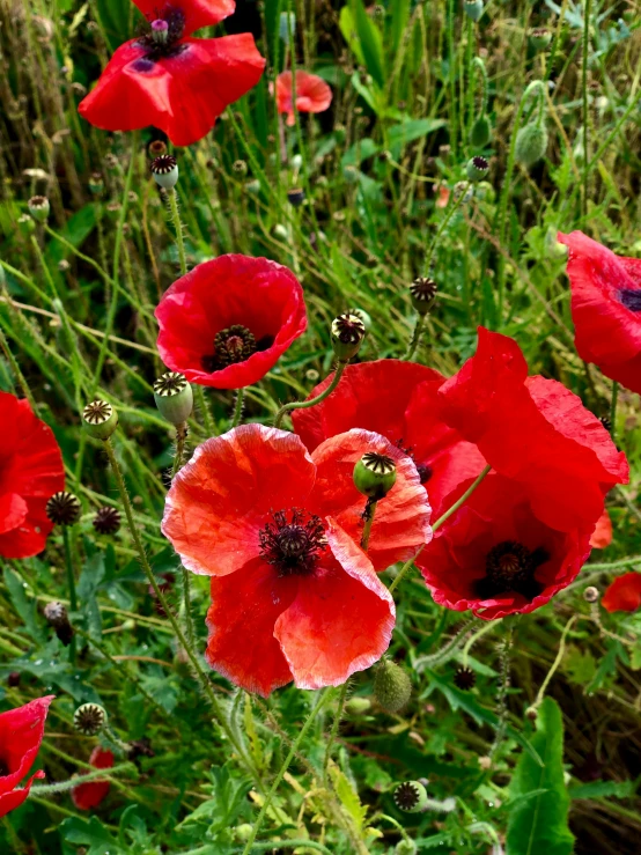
At what distance from the camera does the red poppy flower at (292, 552) appear? (in centimetres) 37.6 cm
Before I do anything, I need to know how wide the poppy seed pod at (391, 686) is. (in centimetres) 1.1 cm
Determine the physical width of the red poppy flower at (292, 552). (in centimetres) 7.1 cm
Please tell me how long the poppy seed pod at (391, 686) is. (in centimetres) 1.5 cm
